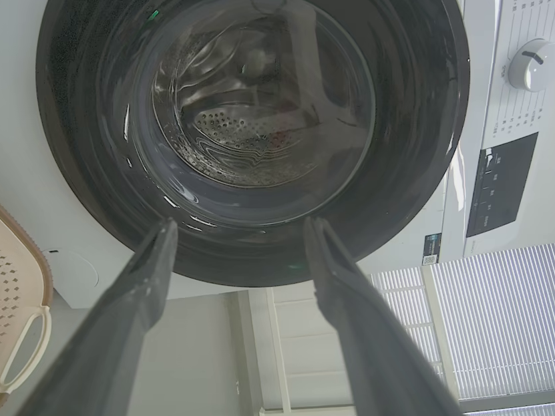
> What's the camera depth reading for pixel <131, 225>? Use centimetres. Use a full sentence.
In camera coordinates, pixel <131, 225> has a depth of 45.2 cm.
> As seen in the photo, which lies farther from the camera: the door @ <249, 110> or pixel <67, 3>? Use a full sentence.
Between the door @ <249, 110> and pixel <67, 3>, the greater distance from the camera belongs to the door @ <249, 110>.
> Guess how far pixel <280, 56> is from the lens. Use centimetres. Use a full sentence.
Pixel <280, 56> sits 41.5 cm from the camera.
> Please report the distance between the lens and pixel <294, 332>. Use centimetres. Use a full sentence.
Pixel <294, 332> is at a depth of 201.6 cm.
> In the actual world, pixel <294, 332> is how far from the door @ <249, 110>? Use centimetres. Use a full sentence.
Between pixel <294, 332> and the door @ <249, 110>, the distance is 179.9 cm.
> Now determine: pixel <20, 94> or pixel <288, 318>, which is farther from the camera? Use a full sentence.
Checking pixel <20, 94> against pixel <288, 318>, the farther from the camera turns out to be pixel <288, 318>.
> Say the depth of pixel <502, 95>. Use centimetres. Use a full sentence.
The camera depth at pixel <502, 95> is 42.4 cm.
> For the log: distance between pixel <67, 3> and pixel <280, 56>? Use centimetres. Use a full sentence.
From pixel <67, 3> to pixel <280, 56> it is 24.2 cm.
